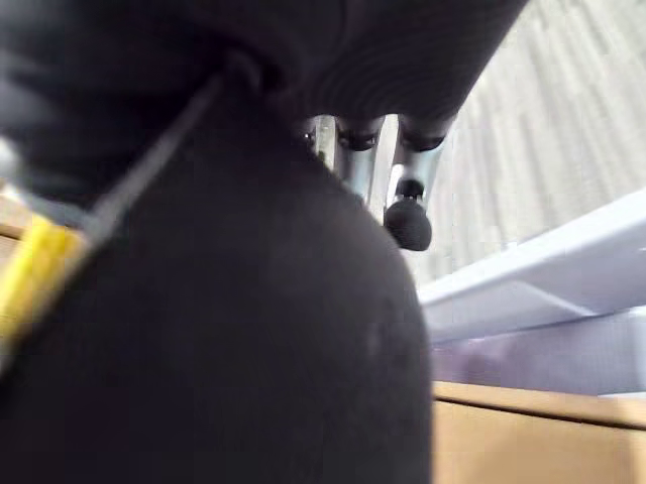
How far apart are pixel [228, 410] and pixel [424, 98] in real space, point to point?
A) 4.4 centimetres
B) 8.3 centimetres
B)
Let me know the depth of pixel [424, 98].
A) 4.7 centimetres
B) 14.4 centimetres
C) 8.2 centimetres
C)
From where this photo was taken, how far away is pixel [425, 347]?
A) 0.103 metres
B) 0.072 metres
B)
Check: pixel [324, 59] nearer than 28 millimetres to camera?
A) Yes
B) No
B)
